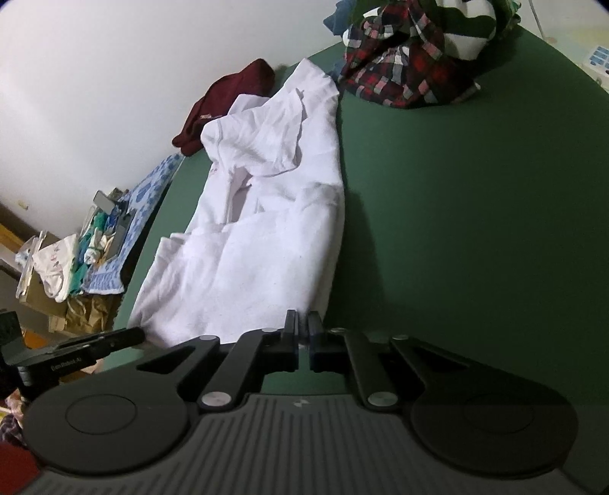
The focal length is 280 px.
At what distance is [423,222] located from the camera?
0.210 meters

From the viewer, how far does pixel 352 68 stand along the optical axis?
0.347 meters

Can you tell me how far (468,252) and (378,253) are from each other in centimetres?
7.2

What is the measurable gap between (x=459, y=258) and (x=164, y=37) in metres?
0.795

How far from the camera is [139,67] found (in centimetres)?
57.4

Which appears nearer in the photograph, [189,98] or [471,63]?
[471,63]

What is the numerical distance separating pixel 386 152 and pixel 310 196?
0.327 ft

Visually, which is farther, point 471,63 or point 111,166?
point 111,166

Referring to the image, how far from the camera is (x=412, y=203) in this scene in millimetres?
224

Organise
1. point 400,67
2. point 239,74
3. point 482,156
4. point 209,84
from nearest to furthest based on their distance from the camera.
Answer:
point 482,156 < point 400,67 < point 239,74 < point 209,84

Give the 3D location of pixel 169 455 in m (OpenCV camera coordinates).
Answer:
(-0.024, 0.037, 0.037)

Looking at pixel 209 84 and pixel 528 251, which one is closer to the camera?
pixel 528 251

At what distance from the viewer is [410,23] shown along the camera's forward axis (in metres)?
0.245

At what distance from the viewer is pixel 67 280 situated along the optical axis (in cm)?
81.6

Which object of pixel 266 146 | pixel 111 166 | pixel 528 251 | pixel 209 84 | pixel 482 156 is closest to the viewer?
pixel 528 251

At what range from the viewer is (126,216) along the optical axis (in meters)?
0.743

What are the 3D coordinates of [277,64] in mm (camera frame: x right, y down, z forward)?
(-65, -461, 597)

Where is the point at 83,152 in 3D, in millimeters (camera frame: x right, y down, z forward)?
(-870, -387, 823)

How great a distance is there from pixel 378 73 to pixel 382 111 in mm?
60

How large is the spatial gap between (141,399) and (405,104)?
1.112 ft

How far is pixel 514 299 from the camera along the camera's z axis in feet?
0.470

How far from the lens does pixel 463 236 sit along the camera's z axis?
184mm

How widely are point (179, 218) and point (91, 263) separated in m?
0.527
